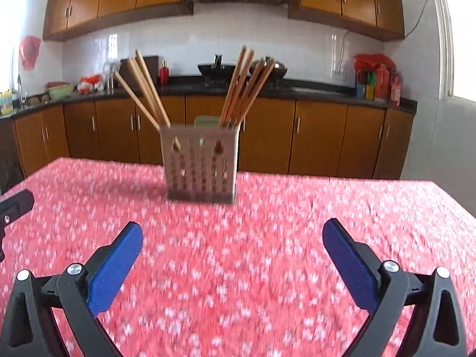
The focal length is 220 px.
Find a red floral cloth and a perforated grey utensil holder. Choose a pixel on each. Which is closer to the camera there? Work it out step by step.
Red floral cloth: pixel (238, 290), depth ≈ 21.3 cm
Perforated grey utensil holder: pixel (201, 167), depth ≈ 35.7 cm
Comparison: 21.3 < 35.7
Answer: red floral cloth
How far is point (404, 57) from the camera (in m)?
1.381
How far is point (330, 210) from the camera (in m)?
0.370
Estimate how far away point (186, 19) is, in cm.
165.2
